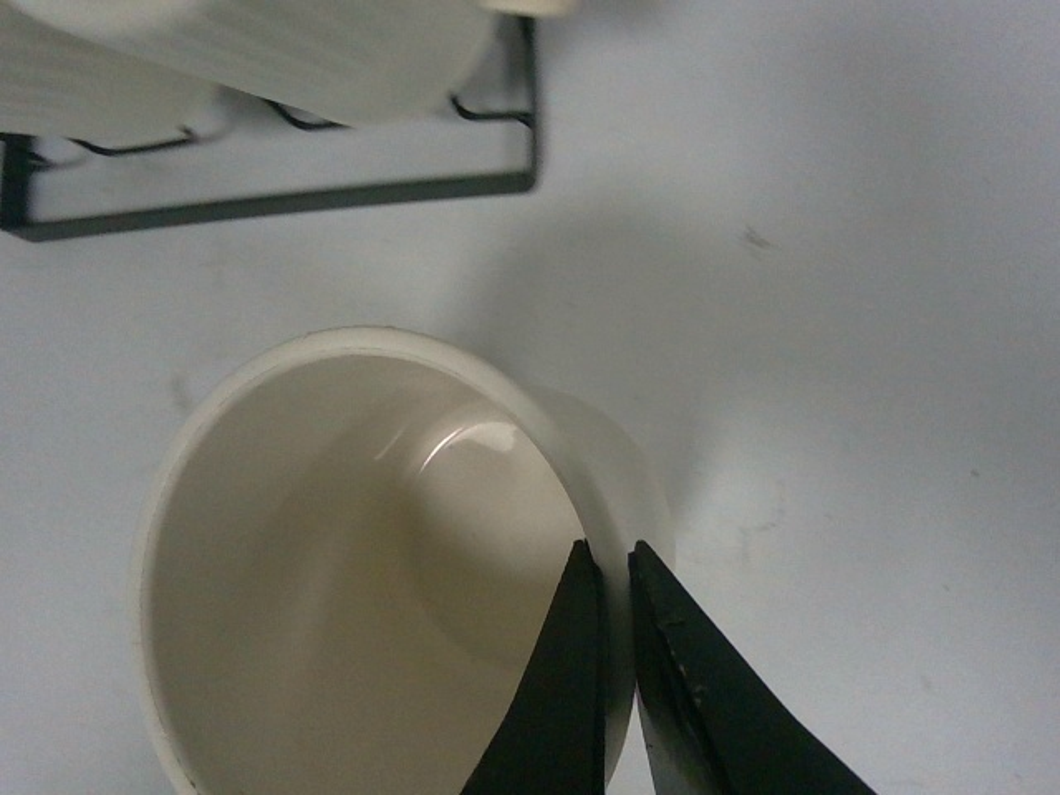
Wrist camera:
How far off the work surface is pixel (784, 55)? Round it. 0 inches
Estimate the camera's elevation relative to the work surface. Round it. 9 inches
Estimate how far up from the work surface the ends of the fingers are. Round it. 5 inches
